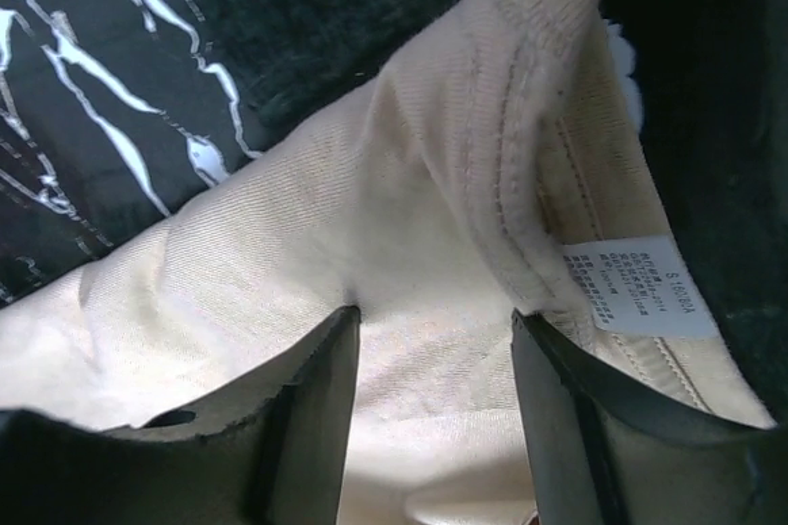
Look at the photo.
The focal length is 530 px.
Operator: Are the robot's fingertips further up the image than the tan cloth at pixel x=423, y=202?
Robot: no
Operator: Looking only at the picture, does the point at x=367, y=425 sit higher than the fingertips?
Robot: no
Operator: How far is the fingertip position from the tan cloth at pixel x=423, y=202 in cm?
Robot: approximately 4.3 centimetres
